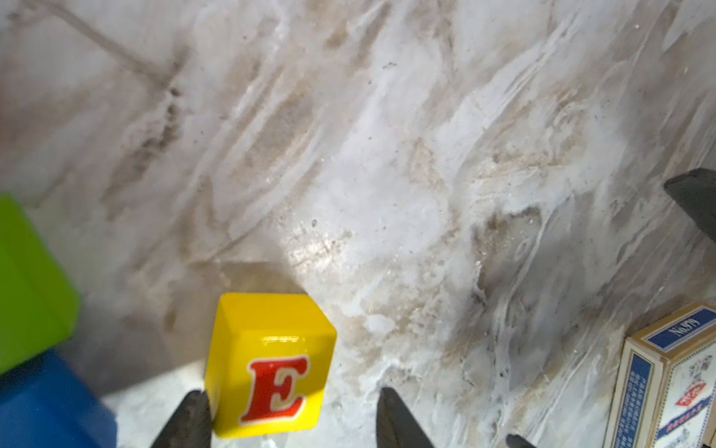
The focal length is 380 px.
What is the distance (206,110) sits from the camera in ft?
0.281

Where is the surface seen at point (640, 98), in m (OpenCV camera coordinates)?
(0.108, -0.047, 0.167)

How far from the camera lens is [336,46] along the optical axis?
0.097 metres

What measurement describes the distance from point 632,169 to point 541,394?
103 millimetres

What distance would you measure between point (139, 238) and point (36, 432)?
0.141 feet

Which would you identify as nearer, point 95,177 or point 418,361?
point 95,177

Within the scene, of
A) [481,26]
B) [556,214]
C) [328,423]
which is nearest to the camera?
[481,26]

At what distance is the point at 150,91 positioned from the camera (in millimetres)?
78

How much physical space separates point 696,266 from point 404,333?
187 mm

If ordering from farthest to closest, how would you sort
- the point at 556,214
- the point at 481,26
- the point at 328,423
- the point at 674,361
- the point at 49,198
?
1. the point at 674,361
2. the point at 556,214
3. the point at 328,423
4. the point at 481,26
5. the point at 49,198

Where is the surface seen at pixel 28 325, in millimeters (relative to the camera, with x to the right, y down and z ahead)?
(-65, 19, 67)

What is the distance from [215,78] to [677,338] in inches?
9.73

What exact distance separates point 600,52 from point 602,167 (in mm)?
43

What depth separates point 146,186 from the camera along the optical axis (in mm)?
84

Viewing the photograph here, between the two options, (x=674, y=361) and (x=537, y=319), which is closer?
(x=537, y=319)

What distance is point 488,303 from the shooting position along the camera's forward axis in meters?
0.162

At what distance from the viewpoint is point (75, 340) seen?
0.087m

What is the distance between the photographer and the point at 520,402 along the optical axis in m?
0.195

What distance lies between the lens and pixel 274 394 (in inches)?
3.84

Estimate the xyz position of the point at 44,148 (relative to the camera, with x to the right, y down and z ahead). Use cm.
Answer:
(-6.7, -1.5, 7.1)

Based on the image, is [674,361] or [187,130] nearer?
[187,130]

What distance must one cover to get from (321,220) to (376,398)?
0.071 meters

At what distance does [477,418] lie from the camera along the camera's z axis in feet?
0.600
